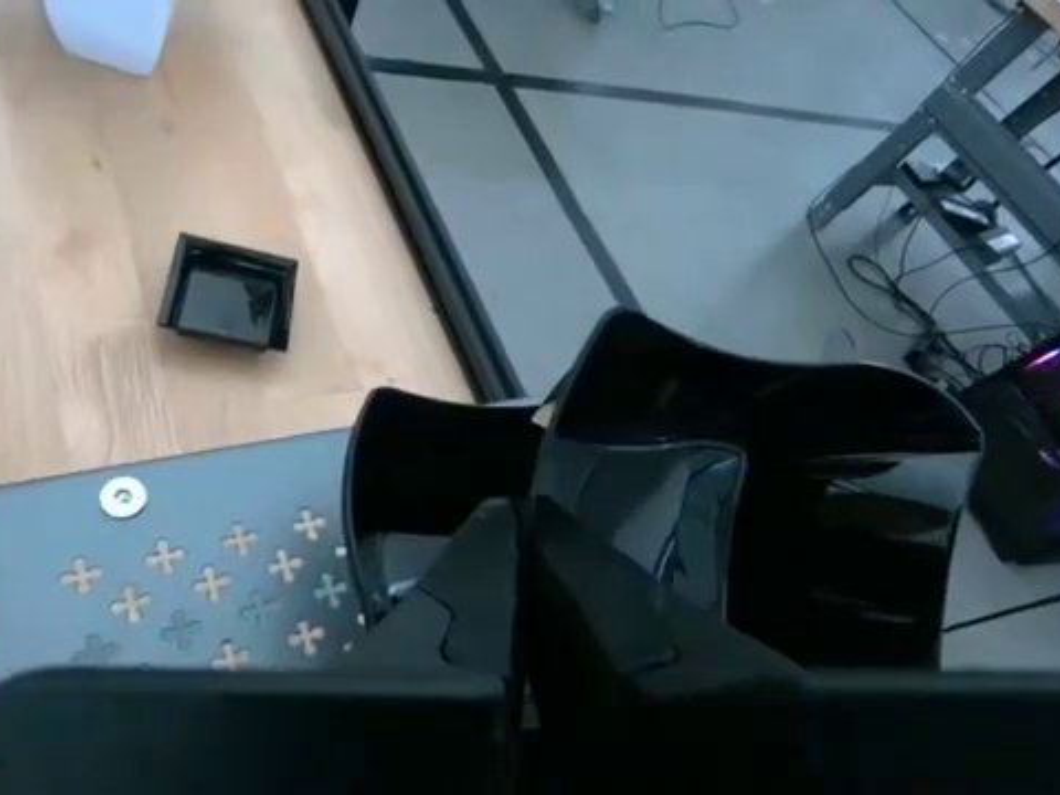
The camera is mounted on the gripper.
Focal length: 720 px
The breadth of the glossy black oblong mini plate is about 61 mm.
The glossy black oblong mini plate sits 374 mm from the camera.
